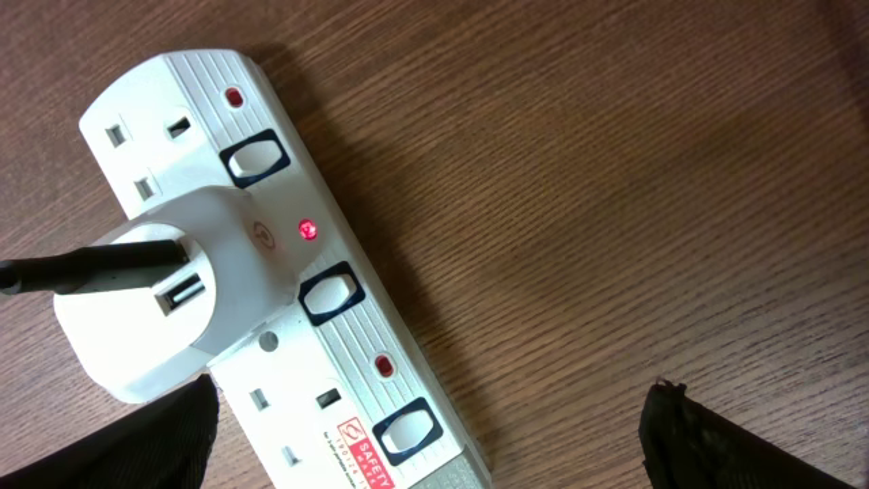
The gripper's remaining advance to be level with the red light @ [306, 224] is 0.07 m.
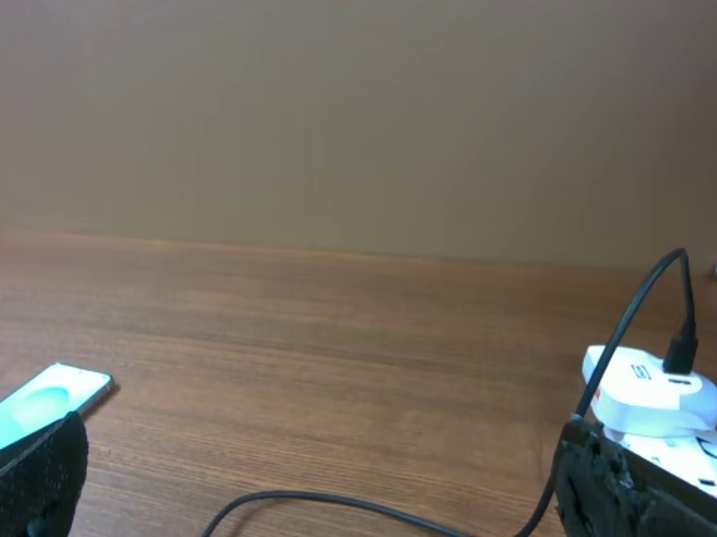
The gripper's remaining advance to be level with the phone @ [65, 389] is 0.23 m.
